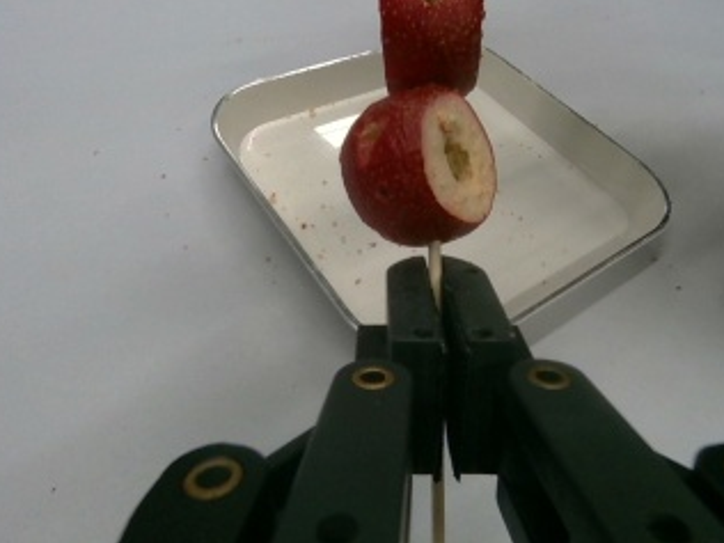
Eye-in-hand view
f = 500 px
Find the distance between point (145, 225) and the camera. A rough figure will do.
Along the camera's viewing axis, point (145, 225) is 19 cm out.
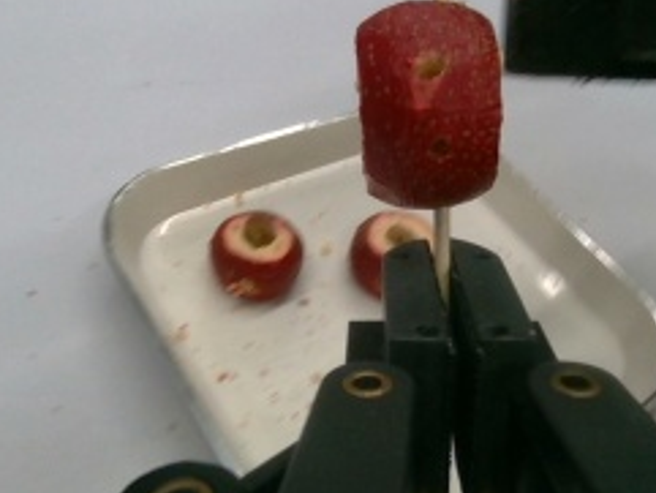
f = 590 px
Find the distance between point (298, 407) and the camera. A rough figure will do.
Along the camera's viewing axis, point (298, 407) is 17 cm out.
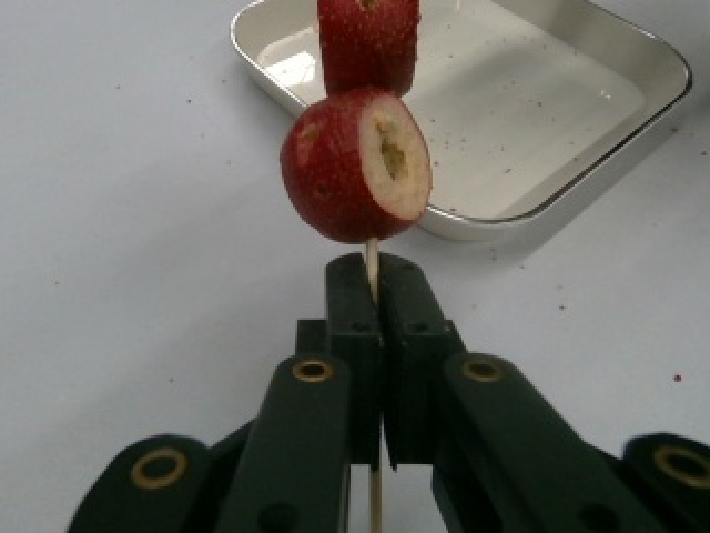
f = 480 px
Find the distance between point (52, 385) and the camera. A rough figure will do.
Along the camera's viewing axis, point (52, 385) is 13 cm out.
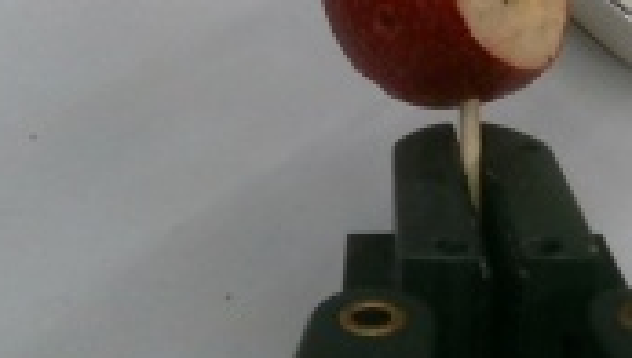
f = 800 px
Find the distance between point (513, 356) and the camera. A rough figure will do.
Along the camera's viewing axis, point (513, 356) is 7 cm out.
